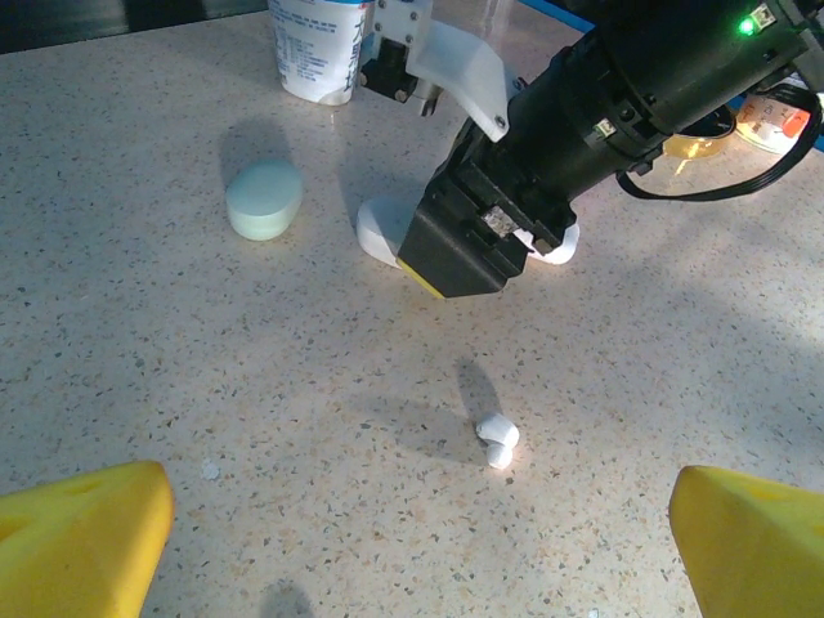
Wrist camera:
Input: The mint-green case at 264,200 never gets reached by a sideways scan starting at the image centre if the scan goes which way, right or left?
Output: right
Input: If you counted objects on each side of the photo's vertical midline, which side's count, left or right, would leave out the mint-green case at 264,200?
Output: right
